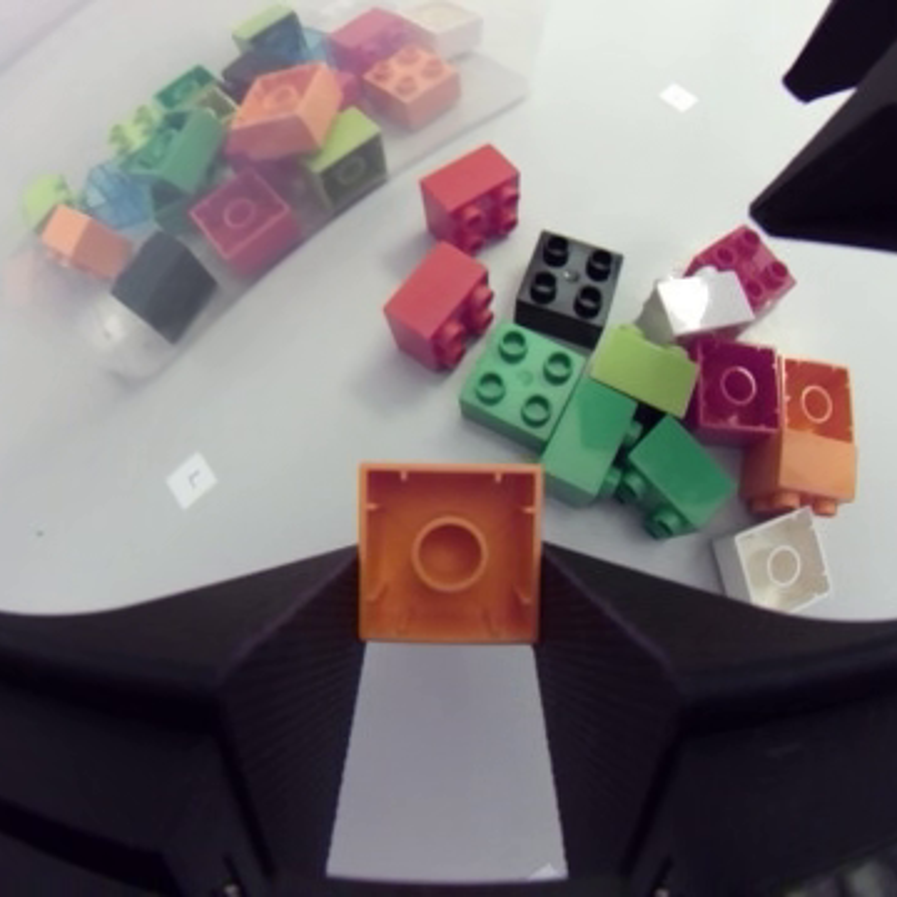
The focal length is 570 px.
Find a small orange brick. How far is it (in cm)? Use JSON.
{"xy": [452, 539], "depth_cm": 9.9}
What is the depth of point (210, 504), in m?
0.193
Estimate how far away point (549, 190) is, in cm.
22.2
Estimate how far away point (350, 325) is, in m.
0.210
